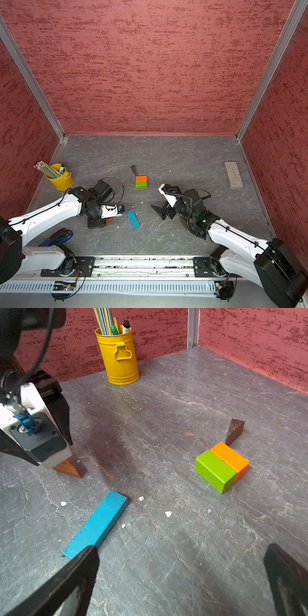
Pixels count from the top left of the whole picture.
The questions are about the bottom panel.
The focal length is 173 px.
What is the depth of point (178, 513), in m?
0.250
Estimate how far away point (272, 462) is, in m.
0.310
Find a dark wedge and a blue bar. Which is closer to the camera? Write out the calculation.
Dark wedge: at (235, 430), depth ~ 32.3 cm
Blue bar: at (98, 523), depth ~ 22.5 cm
Depths: 22.5 < 32.3
Closer: blue bar
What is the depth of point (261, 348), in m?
0.541
